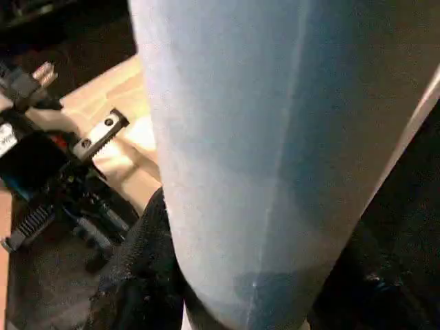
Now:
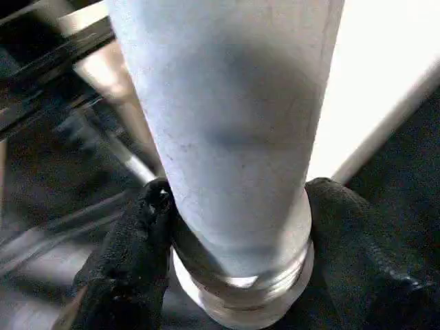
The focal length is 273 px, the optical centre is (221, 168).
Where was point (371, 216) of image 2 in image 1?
on the gripper
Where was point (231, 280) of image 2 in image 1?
out of view
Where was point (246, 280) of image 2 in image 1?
out of view
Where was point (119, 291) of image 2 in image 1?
on the gripper
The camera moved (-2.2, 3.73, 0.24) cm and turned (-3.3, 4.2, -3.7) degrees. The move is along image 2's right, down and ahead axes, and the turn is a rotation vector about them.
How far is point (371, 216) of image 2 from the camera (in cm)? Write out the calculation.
In image 1: it moves with the camera, so can't triangulate
Depth by eye ≈ 7.5 cm
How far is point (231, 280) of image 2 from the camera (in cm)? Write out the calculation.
In image 1: out of view, so can't triangulate
Depth by eye ≈ 8.6 cm
